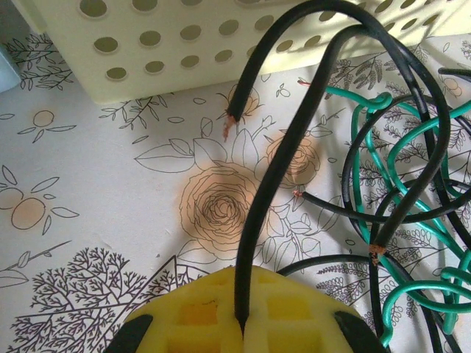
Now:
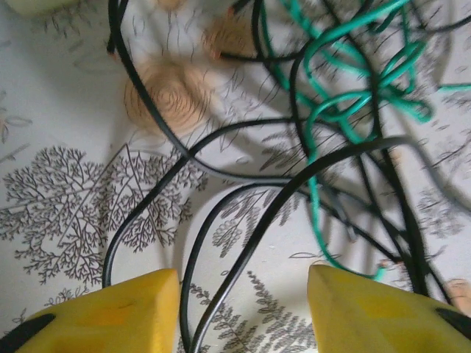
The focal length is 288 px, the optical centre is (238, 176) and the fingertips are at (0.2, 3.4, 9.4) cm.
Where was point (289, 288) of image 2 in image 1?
out of view
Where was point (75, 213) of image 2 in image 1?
[104, 333]
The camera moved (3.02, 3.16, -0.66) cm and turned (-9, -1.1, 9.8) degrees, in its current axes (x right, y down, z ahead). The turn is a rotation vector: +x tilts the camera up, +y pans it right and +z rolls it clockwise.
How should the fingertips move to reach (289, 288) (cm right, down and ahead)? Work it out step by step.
Same point in image 1: out of view, so can't triangulate
Estimated depth: about 12.1 cm
Right of the camera = (x - centre x) * depth / focal length = (289 - 238) * 12.1 / 288 = 2.1 cm
Down from the camera = (y - centre y) * depth / focal length = (288 - 176) * 12.1 / 288 = 4.7 cm
Offset = (right, down, depth) - fingertips = (2.1, 4.7, 12.1) - (0.2, 3.4, 9.4) = (1.9, 1.3, 2.7) cm
Between the fingers? no
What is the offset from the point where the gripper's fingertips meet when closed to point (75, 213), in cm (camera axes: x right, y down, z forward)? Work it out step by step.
Same point in image 1: (104, 333)
Lens distortion: small
Corrected for the turn = (104, 333) rotated by (9, 1.1, -9.8) degrees = (143, 296)
Disparity in y = 296 - 213 = 83 px
Pixels from centre = 296 - 176 = 120 px
Depth = (focal length * move down - pixels from centre * move ahead) / disparity = (288 * 3.16 - 120 * (-0.66)) / 83 = (910.08 - (-79.2)) / 83 = 989.28 / 83 = 11.9 cm
Right of the camera = (x - centre x) * depth / focal length = (75 - 238) * 11.9 / 288 = -6.7 cm
Down from the camera = (y - centre y) * depth / focal length = (213 - 176) * 11.9 / 288 = 1.5 cm
Offset = (right, down, depth) - fingertips = (-6.7, 1.5, 11.9) - (0.2, 3.4, 9.4) = (-6.9, -1.9, 2.5) cm
Between the fingers? no
